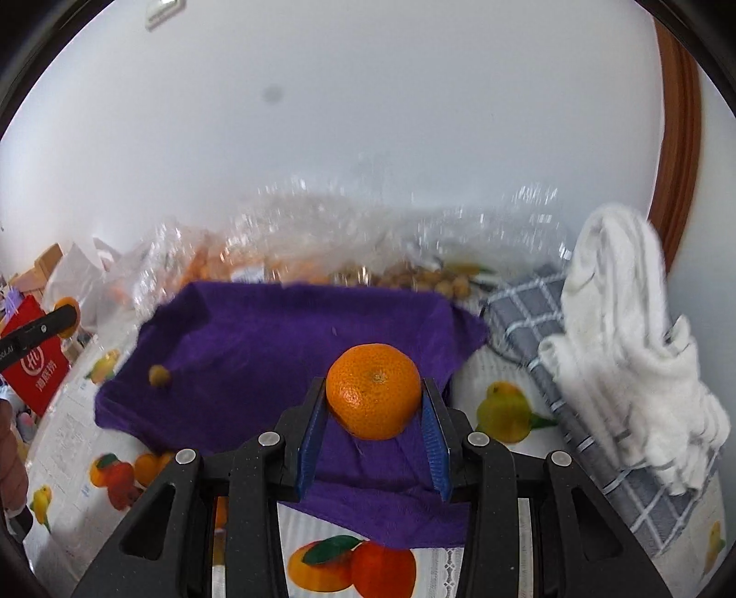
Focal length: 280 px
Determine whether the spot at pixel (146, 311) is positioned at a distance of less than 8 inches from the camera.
No.
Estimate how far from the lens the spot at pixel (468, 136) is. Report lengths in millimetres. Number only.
292
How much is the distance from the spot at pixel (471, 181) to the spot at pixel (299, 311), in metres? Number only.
0.273
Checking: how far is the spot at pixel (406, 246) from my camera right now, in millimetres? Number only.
269
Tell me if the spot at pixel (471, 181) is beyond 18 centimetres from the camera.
Yes.
